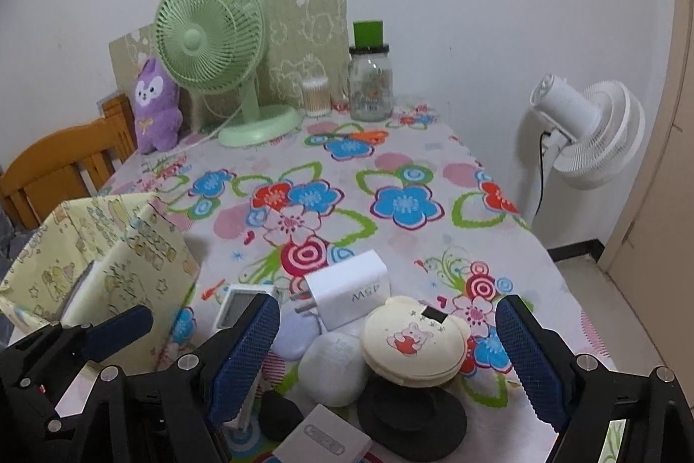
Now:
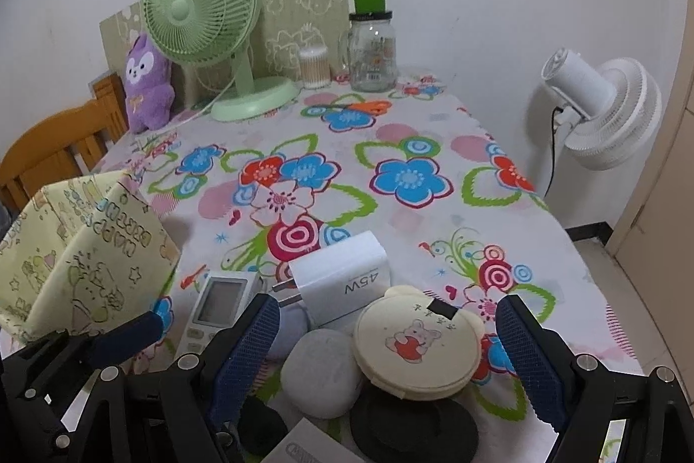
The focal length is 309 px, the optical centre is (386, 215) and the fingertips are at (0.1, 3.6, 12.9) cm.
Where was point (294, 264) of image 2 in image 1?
[310, 277]
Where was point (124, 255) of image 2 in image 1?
[154, 268]
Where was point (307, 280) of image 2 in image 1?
[321, 290]
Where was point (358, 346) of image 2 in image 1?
[364, 345]
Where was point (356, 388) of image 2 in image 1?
[363, 380]
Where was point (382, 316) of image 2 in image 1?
[383, 320]
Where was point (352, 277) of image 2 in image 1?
[358, 287]
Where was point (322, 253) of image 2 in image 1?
[330, 269]
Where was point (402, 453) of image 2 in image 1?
[403, 434]
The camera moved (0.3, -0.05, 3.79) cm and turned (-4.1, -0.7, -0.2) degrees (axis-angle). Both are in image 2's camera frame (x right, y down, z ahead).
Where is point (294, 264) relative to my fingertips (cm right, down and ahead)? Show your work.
Match in image 1: (310, 277)
Lens distortion: small
Without the rotation = (310, 277) rotated by (4.1, 0.7, 0.2) degrees = (315, 254)
Shift in x = 315 - 294 = 21 px
Pixels from centre = 315 - 386 = -71 px
Depth = (focal length * move right - pixels from centre * move ahead) / shift = (309 * 0.3 - (-71) * 3.79) / 21 = (92.7 - (-269.09)) / 21 = 361.79 / 21 = 17.2 cm
Right of the camera ~ -5.3 cm
Down from the camera ~ 2.8 cm
Offset = (right, down, depth) - fingertips = (-5.3, 2.8, 17.2) - (0.1, 3.6, 12.9) = (-5.4, -0.8, 4.3) cm
If I closed now, would that point be between the fingertips? no
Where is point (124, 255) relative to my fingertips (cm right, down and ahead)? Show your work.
Match in image 1: (154, 268)
Lens distortion: too large to triangulate
Depth by eye ~ 16.0 cm
Right of the camera ~ -18.7 cm
Down from the camera ~ 2.9 cm
Offset = (right, down, depth) - fingertips = (-18.7, 2.9, 16.0) - (0.1, 3.6, 12.9) = (-18.8, -0.7, 3.1) cm
If I closed now, would that point be between the fingertips? no
